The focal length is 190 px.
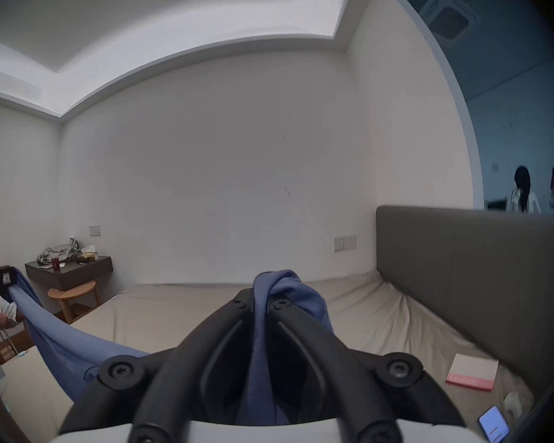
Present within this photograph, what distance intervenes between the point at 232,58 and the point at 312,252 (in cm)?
168.4

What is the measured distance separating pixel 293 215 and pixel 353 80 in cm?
124.9

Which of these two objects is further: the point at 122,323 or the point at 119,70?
the point at 119,70

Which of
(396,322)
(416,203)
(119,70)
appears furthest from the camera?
(119,70)

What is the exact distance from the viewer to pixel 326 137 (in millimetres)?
1294

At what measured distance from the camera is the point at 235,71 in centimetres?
120.6

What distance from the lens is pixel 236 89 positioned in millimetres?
1225

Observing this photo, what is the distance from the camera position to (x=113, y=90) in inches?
42.68

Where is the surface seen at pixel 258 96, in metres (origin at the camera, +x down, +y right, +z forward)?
(-0.928, -0.125, 1.241)

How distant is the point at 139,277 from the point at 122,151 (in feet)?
3.656

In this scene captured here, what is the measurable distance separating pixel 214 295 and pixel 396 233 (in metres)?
1.252

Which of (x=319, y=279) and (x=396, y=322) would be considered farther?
(x=319, y=279)

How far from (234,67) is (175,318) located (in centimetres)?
183.5

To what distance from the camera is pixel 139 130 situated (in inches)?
47.75

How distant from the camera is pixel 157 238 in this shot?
51.65 inches

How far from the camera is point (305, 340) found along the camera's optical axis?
0.221 feet

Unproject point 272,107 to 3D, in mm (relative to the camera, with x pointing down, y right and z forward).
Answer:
(-830, -20, 1256)

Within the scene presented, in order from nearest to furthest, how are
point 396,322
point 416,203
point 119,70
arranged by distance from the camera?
point 396,322, point 416,203, point 119,70

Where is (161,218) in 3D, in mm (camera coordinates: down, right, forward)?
(-15, -881, 1298)

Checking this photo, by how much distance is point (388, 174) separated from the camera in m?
1.170

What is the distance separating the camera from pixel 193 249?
1332mm

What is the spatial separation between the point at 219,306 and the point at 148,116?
156.3 cm

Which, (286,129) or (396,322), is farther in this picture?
(286,129)
